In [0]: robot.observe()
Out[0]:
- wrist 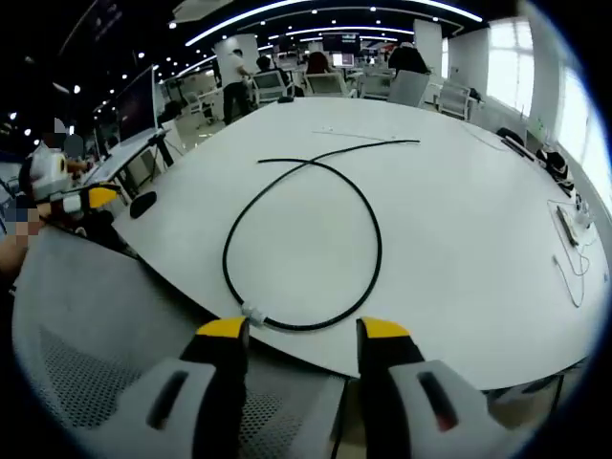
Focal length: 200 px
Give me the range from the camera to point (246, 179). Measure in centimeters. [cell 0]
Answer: 43.2 cm
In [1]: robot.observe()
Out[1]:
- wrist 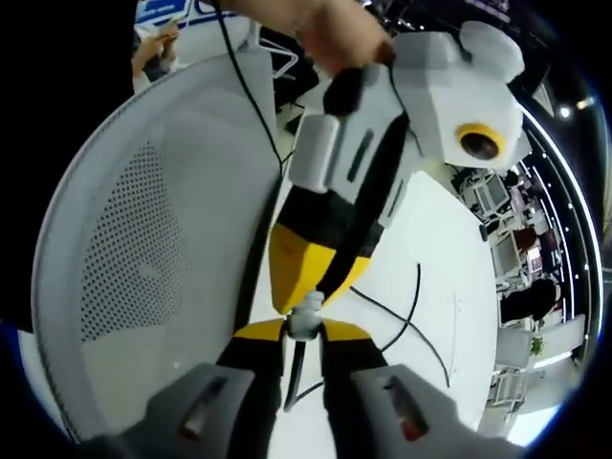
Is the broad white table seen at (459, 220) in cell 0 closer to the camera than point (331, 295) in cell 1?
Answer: No
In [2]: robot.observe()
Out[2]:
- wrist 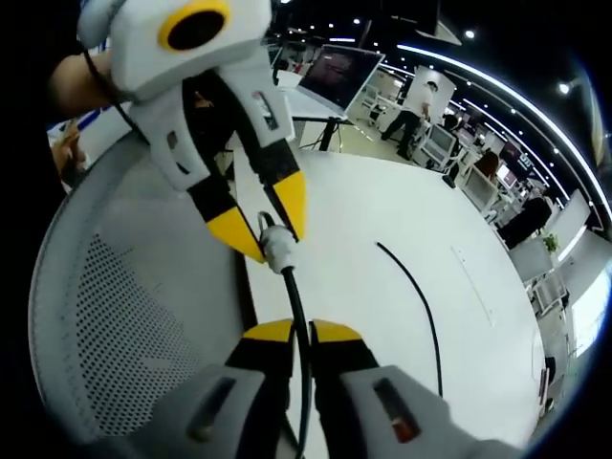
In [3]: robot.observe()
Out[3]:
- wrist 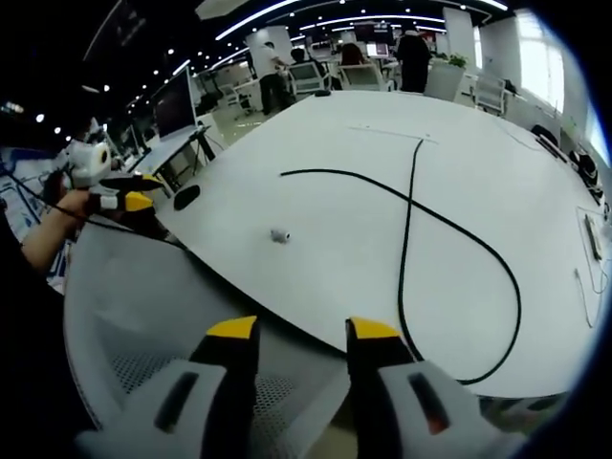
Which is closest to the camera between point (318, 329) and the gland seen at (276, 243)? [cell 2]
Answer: Point (318, 329)
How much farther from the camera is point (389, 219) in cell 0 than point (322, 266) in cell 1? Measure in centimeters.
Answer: 21.5 cm
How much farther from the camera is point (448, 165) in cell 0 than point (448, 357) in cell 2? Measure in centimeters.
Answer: 14.1 cm
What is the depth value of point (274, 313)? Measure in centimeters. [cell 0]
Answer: 22.5 cm
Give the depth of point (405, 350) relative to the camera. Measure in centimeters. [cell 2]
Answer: 26.7 cm
